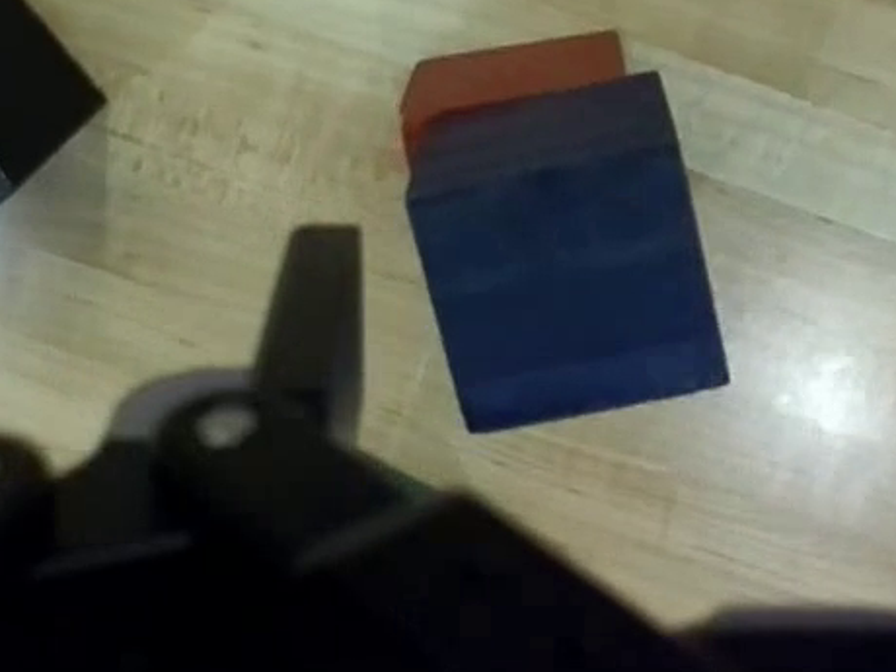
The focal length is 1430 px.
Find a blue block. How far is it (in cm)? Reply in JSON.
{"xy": [575, 279], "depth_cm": 25.8}
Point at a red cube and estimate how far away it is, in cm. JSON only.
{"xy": [521, 71], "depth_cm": 33.2}
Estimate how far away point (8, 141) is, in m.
0.312
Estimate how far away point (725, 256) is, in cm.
37.1
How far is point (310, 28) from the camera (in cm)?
35.9
